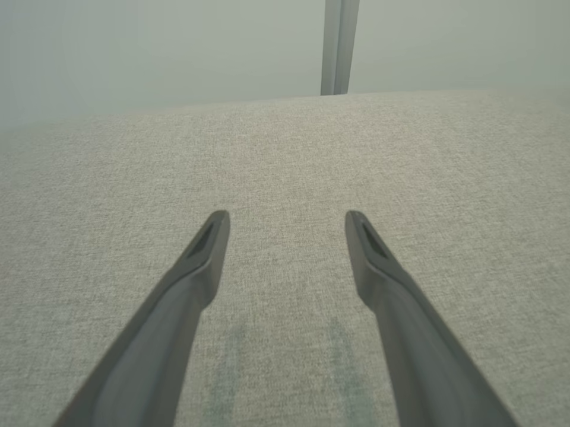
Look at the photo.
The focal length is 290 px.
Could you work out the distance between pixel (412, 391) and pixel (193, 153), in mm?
About 239 mm apart.
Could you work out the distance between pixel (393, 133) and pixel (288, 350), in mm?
About 219 mm apart.
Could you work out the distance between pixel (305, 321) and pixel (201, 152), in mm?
About 174 mm apart.
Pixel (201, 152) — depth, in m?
Approximately 0.252 m.
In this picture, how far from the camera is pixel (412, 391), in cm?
It's roughly 5.9 cm from the lens.
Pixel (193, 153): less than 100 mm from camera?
no
